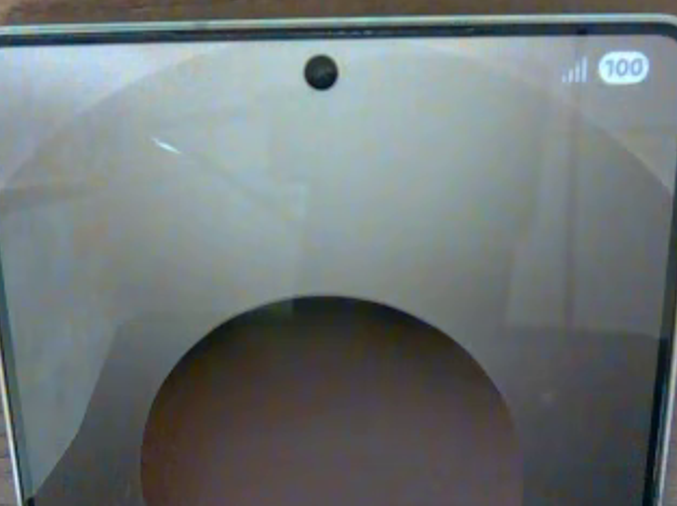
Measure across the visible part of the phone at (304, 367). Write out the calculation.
True size ≈ 8.0 cm
Endpoints: (1, 367), (675, 367)
Size in the image = 675 - 1 = 674 px
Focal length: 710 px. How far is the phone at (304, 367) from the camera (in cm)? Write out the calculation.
Depth = focal length × true size / size in the image = 710 × 8.0 / 674 = 8.4 cm
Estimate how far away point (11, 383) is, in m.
0.083
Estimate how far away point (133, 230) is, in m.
0.078
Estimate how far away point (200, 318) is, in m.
0.081
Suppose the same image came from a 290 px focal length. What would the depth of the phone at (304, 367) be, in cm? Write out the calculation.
Depth = focal length × true size / size in the image = 290 × 8.0 / 674 = 3.4 cm
